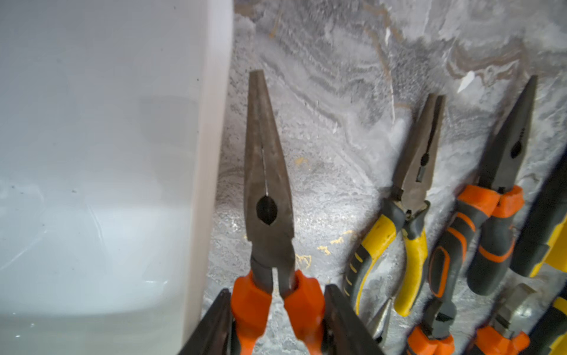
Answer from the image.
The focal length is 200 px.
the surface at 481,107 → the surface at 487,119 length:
10 millimeters
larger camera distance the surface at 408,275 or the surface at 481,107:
The surface at 408,275
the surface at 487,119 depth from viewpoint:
134 millimeters
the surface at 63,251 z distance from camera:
122 millimeters
